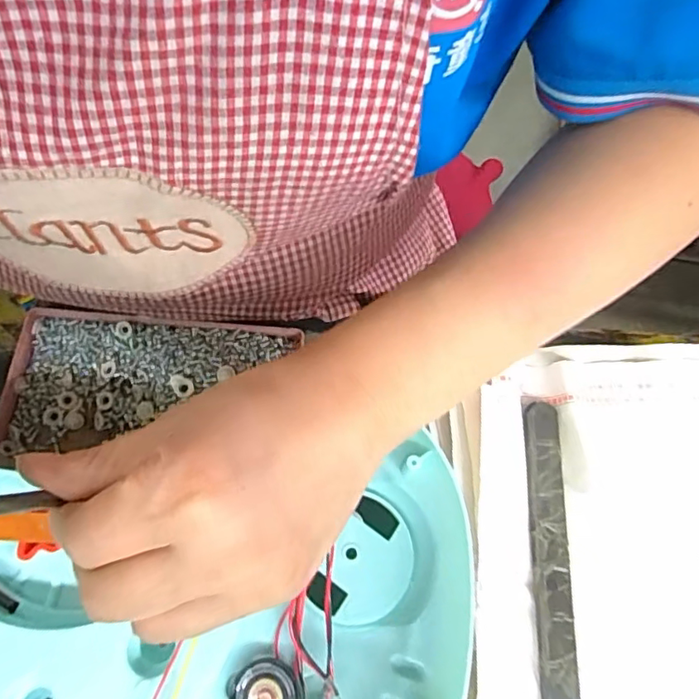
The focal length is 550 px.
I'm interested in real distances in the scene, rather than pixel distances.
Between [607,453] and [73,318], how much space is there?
30.4 cm

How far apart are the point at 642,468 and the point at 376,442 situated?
17.4cm

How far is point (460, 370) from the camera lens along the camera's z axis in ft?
0.649

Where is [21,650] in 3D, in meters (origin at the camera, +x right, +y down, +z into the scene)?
(-0.135, 0.123, 0.226)

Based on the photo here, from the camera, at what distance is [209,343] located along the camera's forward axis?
308 mm

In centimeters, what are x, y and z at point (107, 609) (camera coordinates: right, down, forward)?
(-6.8, 7.2, 15.5)

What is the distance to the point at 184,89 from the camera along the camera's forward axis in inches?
5.69

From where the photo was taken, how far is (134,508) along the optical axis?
146 mm

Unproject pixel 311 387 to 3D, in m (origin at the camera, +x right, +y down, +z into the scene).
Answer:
(-0.013, 0.012, 0.181)

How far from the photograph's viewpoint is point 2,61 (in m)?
0.136

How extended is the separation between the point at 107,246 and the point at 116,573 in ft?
0.400

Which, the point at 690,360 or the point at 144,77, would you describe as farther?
the point at 690,360

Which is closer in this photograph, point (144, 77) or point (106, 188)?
point (144, 77)

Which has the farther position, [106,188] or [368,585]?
[368,585]

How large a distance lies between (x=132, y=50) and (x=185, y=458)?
4.21 inches

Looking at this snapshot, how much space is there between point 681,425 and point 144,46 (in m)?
0.305

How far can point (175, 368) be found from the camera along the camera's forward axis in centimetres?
30.3

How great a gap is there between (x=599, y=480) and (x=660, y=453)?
0.125 ft

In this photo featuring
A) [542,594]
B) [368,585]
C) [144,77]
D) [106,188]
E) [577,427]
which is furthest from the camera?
[577,427]

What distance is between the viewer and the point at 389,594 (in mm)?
238

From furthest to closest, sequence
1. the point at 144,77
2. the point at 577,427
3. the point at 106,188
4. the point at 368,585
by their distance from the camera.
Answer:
1. the point at 577,427
2. the point at 368,585
3. the point at 106,188
4. the point at 144,77

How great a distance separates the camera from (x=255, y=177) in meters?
0.172

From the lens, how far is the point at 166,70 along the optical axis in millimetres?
139
